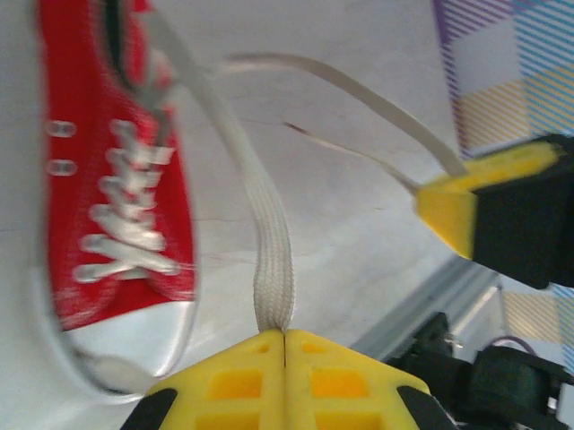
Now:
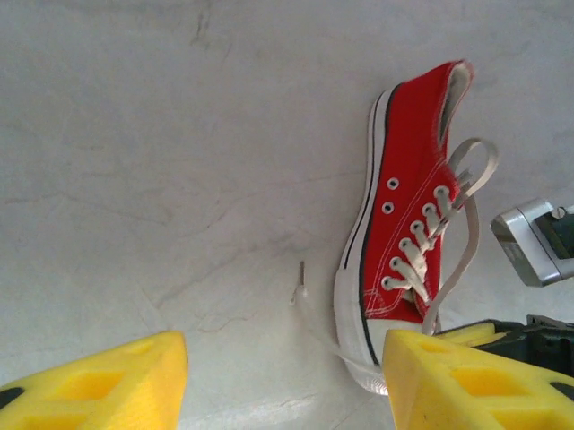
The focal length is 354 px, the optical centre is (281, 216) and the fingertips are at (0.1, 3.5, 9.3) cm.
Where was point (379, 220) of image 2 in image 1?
[55, 188]
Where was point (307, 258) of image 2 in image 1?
out of view
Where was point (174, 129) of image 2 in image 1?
out of view
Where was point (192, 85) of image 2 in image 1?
out of view
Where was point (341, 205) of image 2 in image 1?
[18, 172]
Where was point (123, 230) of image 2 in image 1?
out of view
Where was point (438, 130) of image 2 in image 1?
[103, 38]
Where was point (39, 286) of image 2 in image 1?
out of view
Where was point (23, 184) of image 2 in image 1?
out of view
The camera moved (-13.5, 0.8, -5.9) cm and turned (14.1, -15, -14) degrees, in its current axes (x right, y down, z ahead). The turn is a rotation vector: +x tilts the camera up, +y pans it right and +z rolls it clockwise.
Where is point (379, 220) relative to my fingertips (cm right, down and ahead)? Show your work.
Match in image 1: (55, 188)
Lens distortion: small
Without the rotation = (55, 188) rotated by (-14.1, 15, 14) degrees = (171, 236)
Disparity in x = 171 - 379 = -208 px
Pixels from centre = 171 - 281 = -110 px
Depth = (focal length * move right - pixels from centre * move ahead) / disparity = (354 * (-13.5) - (-110) * (-5.9)) / (-208) = (-4779 - 649) / (-208) = -5428 / (-208) = 26.1 cm
Right of the camera = (x - centre x) * depth / focal length = (379 - 281) * 26.1 / 354 = 7.2 cm
Down from the camera = (y - centre y) * depth / focal length = (220 - 216) * 26.1 / 354 = 0.3 cm
From the fingertips = (right, down, depth) - fingertips = (7.2, 0.3, 26.1) - (0.1, 3.5, 9.3) = (7.1, -3.2, 16.8) cm
Would closing now pinch that exact spot? no
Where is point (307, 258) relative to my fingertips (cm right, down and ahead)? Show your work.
Match in image 1: out of view, so can't triangulate
Depth: about 26.7 cm
Right of the camera = (x - centre x) * depth / focal length = (307 - 281) * 26.7 / 354 = 2.0 cm
Down from the camera = (y - centre y) * depth / focal length = (258 - 216) * 26.7 / 354 = 3.2 cm
From the fingertips = (right, down, depth) - fingertips = (2.0, 3.2, 26.7) - (0.1, 3.5, 9.3) = (1.9, -0.3, 17.4) cm
Would closing now pinch that exact spot? no
